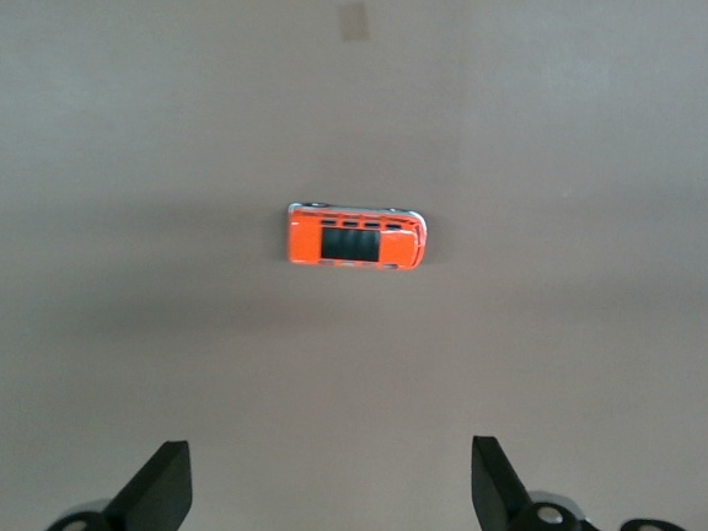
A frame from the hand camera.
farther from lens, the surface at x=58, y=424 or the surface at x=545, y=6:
surface at x=58, y=424
